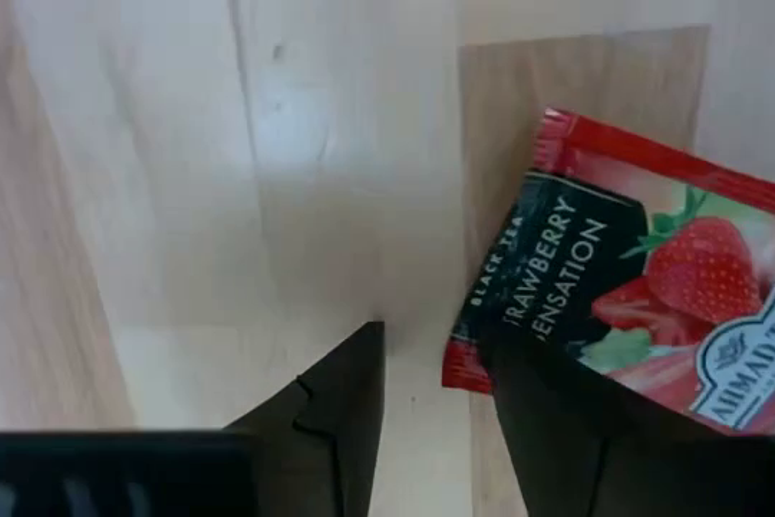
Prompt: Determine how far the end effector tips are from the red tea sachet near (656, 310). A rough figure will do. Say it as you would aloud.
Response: Forty-six millimetres

